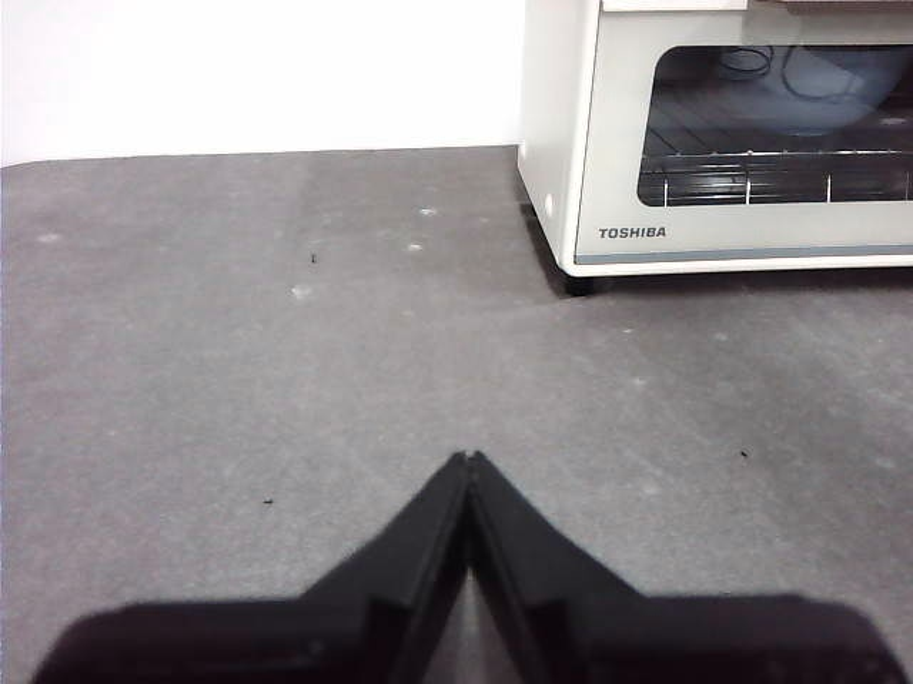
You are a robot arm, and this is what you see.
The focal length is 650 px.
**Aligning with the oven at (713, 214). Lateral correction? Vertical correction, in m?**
Right: 0.146 m, up: 0.007 m.

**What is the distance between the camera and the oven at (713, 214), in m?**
0.388 m.

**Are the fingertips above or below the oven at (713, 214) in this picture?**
Below.

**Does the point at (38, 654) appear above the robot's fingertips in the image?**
No.

